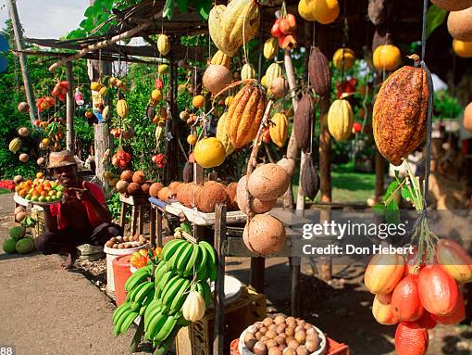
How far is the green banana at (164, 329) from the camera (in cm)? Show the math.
Opposite edges: (174, 316), (157, 343)
True size ≈ 23.6 cm
Size in the image = √((174 - 157)² + (343 - 316)²) = 32 px
Focal length ≈ 370 px
Depth = focal length · true size / size in the image = 370 · 23.6 / 32 = 272.9 cm
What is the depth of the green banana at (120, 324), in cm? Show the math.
Opposite edges: (129, 310), (118, 335)
True size ≈ 22.1 cm
Size in the image = √((129 - 118)² + (335 - 310)²) = 27 px
Depth = focal length · true size / size in the image = 370 · 22.1 / 27 = 302.9 cm
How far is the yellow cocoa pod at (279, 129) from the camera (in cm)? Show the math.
Opposite edges: (279, 112), (279, 147)
True size ≈ 26.0 cm
Size in the image = 147 - 112 = 35 px
Depth = focal length · true size / size in the image = 370 · 26.0 / 35 = 274.9 cm
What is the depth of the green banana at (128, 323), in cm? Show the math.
Opposite edges: (138, 314), (120, 332)
True size ≈ 20.5 cm
Size in the image = √((138 - 120)² + (332 - 314)²) = 25 px
Depth = focal length · true size / size in the image = 370 · 20.5 / 25 = 303.4 cm
